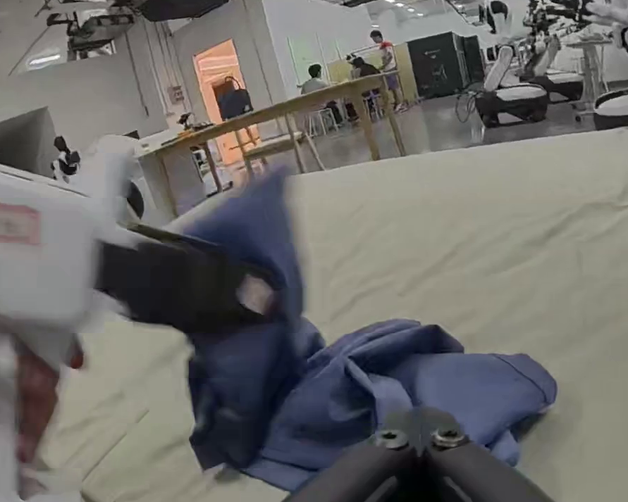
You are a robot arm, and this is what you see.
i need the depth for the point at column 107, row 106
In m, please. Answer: I'd estimate 7.297 metres.
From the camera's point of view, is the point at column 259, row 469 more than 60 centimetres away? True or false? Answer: false
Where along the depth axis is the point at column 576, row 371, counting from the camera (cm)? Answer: Maybe 25.8 centimetres.
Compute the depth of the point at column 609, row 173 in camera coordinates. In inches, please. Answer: Somewhere near 22.8 inches.
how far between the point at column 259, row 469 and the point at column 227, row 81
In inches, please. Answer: Looks like 333.2 inches.
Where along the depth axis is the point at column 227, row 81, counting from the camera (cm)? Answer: 773.7 centimetres from the camera.
